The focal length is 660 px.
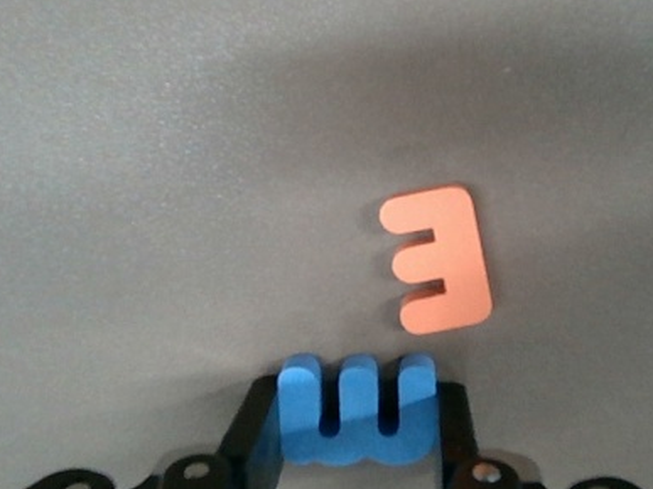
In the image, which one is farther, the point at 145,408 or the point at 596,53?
the point at 145,408

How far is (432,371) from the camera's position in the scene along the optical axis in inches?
5.84

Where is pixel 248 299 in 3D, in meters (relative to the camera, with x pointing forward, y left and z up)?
(0.158, 0.018, -0.013)

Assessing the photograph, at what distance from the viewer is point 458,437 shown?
13.5 centimetres

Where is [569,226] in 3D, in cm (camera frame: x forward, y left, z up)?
(14.5, -5.5, 0.4)

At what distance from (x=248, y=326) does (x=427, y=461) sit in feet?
0.179

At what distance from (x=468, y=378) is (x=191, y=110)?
0.089 metres

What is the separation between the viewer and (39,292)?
0.163 m

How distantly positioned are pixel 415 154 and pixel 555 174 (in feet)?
0.105

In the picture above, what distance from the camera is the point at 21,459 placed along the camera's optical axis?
0.571 ft

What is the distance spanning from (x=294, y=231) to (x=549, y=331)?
0.064 metres

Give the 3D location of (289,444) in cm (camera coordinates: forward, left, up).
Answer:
(15.4, 0.8, -4.5)

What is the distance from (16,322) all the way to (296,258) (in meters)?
0.069

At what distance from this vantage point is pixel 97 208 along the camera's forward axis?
0.514ft

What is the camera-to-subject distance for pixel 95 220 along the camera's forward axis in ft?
0.516

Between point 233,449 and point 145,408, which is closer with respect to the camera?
point 233,449

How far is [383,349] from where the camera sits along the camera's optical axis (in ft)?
0.514

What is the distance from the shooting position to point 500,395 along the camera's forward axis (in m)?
0.156

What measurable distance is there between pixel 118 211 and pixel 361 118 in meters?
0.060

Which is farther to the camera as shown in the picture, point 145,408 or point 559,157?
point 145,408

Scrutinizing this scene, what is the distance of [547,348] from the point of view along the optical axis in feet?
0.498
